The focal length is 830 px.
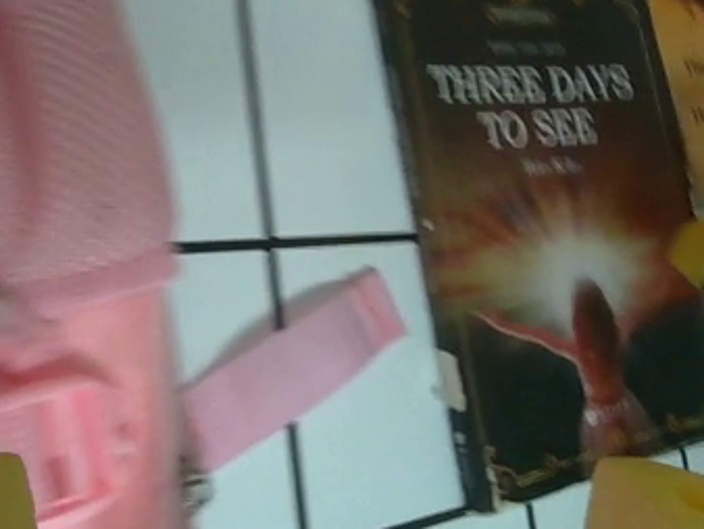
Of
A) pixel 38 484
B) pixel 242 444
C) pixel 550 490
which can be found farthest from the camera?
pixel 550 490

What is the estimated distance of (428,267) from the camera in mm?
307

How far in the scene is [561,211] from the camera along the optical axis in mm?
344

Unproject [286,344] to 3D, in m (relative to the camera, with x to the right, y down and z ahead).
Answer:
(-0.022, 0.026, 0.273)

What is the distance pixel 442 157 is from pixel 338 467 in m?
0.12

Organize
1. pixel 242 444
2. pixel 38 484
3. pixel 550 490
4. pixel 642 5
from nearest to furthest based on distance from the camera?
pixel 38 484 → pixel 242 444 → pixel 550 490 → pixel 642 5

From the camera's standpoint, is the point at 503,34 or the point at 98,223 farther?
the point at 503,34

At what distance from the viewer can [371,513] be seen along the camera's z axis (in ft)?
0.93

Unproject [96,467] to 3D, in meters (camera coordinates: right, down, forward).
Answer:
(-0.061, 0.048, 0.197)

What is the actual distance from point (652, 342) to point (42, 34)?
279 mm

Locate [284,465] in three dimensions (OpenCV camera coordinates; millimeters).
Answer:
(-22, 63, 267)

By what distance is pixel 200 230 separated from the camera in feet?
0.86

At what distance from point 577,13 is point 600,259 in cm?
11.1

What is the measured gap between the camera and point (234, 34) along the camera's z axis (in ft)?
0.91

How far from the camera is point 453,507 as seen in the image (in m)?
0.30

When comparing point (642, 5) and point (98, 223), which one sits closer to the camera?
point (98, 223)

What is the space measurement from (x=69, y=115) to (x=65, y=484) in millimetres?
87

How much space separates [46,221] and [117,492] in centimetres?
6.8

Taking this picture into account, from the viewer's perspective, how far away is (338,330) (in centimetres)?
28.6

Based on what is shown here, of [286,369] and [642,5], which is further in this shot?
[642,5]

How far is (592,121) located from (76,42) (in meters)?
0.24

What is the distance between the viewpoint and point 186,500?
20.9 centimetres

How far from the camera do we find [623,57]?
37.7cm
